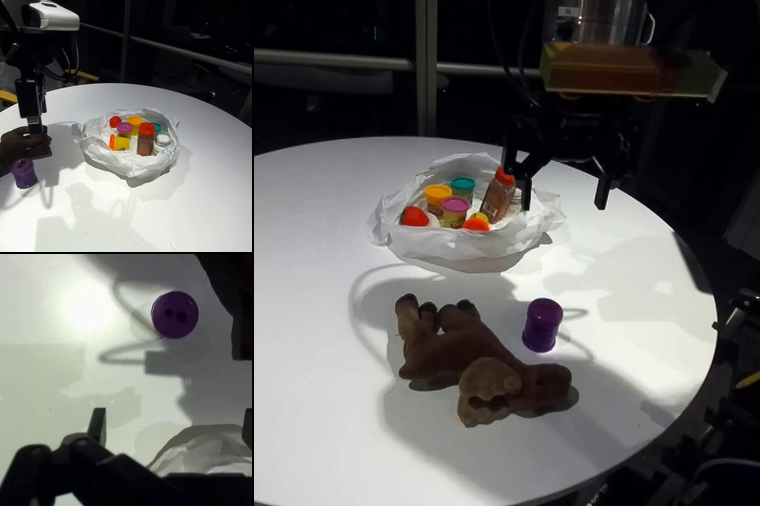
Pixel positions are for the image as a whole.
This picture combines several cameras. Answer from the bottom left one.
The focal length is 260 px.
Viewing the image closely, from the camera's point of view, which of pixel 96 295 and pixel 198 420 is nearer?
pixel 96 295

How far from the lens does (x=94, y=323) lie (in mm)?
316

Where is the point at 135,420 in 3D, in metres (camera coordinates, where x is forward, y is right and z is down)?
(0.352, 0.012, 0.056)

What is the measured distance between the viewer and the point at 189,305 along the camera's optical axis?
0.246 meters

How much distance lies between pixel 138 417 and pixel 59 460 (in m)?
0.245

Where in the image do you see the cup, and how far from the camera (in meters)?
[174,315], 0.251 meters

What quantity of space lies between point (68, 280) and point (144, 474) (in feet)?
0.890

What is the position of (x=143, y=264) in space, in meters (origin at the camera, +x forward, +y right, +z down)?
(0.291, 0.020, -0.130)

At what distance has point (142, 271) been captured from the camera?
0.962 feet

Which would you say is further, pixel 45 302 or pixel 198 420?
pixel 198 420

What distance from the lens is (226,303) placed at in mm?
298

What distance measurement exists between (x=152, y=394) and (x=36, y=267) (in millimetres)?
208

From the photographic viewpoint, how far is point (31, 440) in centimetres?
37.3

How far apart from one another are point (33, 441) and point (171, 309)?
26.9cm

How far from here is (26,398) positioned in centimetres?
35.4

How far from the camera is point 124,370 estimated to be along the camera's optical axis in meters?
0.332

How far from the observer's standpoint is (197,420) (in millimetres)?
346

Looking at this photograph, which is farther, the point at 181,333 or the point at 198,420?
the point at 198,420
